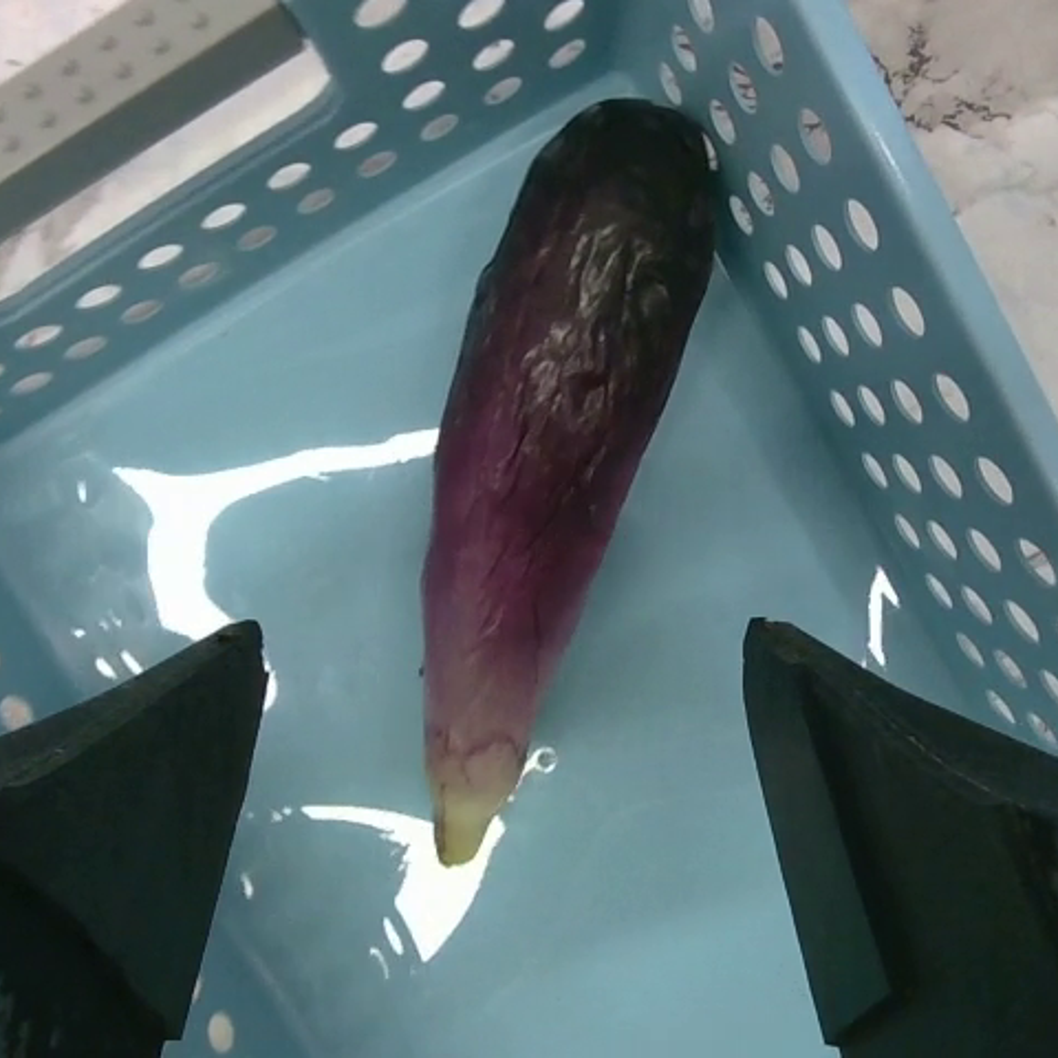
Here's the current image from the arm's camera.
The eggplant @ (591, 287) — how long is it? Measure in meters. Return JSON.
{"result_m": 0.146}
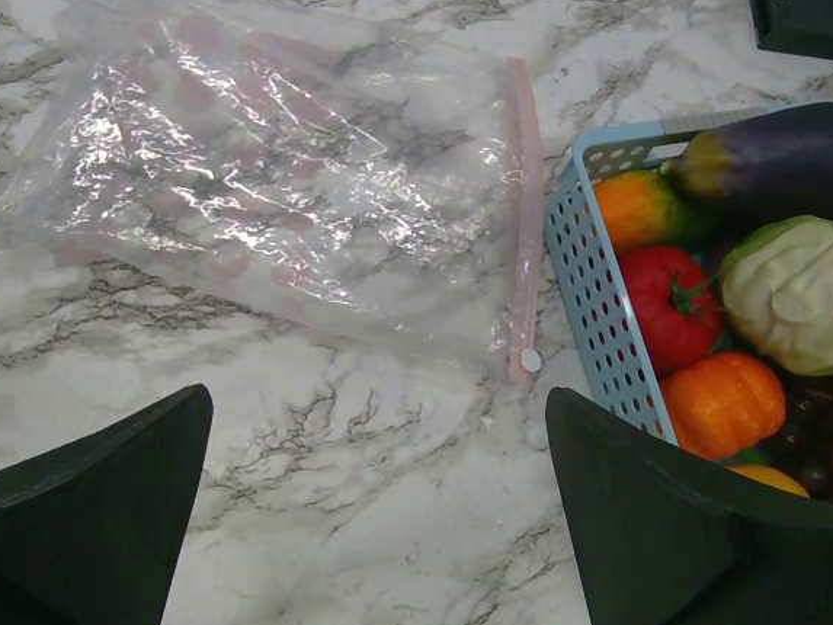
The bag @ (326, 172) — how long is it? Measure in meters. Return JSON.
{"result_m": 0.350}
